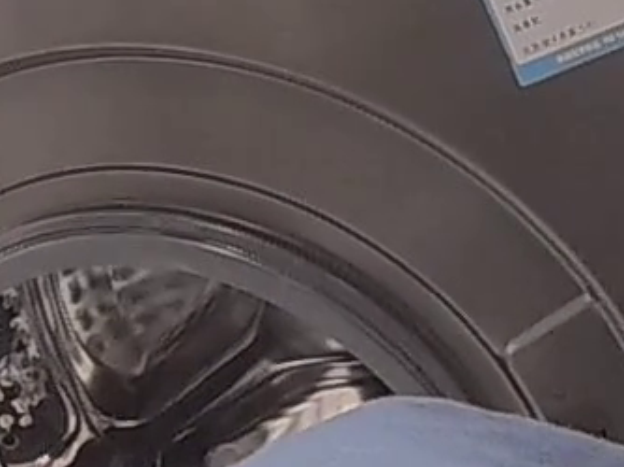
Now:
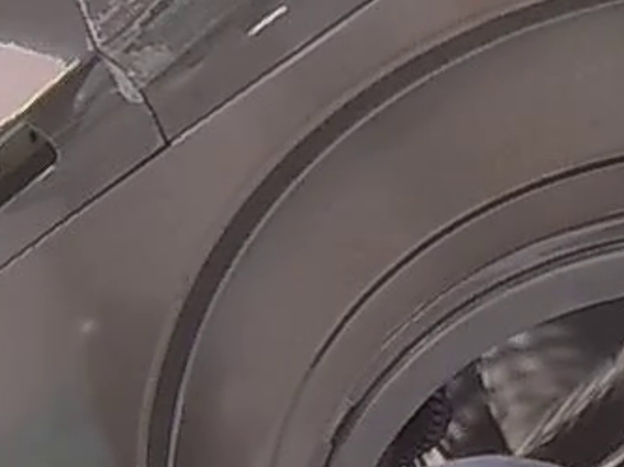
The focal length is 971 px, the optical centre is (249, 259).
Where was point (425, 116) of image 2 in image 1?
out of view
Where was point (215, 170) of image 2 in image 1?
out of view
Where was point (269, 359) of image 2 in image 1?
out of view
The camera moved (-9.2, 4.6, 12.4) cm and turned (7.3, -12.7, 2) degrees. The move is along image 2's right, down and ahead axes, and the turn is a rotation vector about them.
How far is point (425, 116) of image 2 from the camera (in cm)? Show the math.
Same point in image 1: out of view, so can't triangulate
Depth by eye ≈ 29.2 cm
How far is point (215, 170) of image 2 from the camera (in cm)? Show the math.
Same point in image 1: out of view, so can't triangulate
Depth by eye ≈ 33.0 cm
